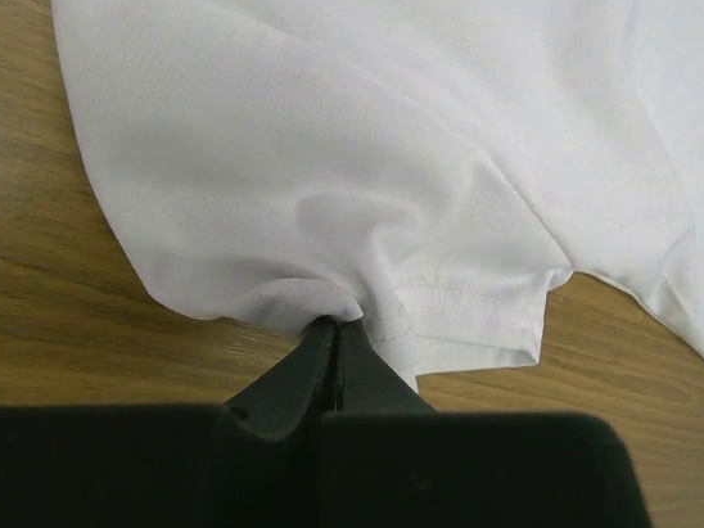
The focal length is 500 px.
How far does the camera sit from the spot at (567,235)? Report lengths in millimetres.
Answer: 182 mm.
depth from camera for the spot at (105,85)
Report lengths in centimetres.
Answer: 11.8 cm.
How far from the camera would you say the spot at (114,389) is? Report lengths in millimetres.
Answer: 150 mm.
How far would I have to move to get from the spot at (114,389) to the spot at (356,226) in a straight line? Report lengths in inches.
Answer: 3.4 in.
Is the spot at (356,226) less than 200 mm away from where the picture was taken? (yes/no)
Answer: Yes.
